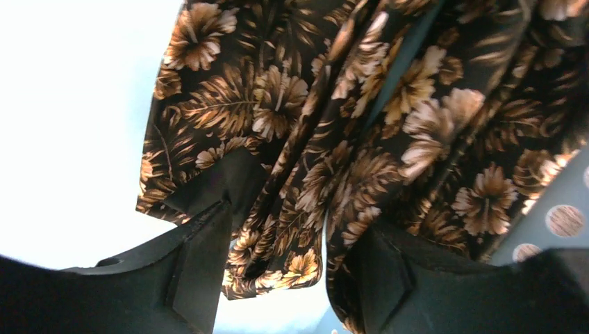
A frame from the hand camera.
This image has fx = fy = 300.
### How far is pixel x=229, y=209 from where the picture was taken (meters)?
roughly 0.135 meters

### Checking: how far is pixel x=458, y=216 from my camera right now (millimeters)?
roughly 107 millimeters

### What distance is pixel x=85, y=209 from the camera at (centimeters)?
roughly 14.4 centimeters

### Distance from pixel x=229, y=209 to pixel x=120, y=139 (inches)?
roughly 2.2 inches

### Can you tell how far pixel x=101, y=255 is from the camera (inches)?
roughly 6.3 inches

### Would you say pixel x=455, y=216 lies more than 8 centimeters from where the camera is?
yep

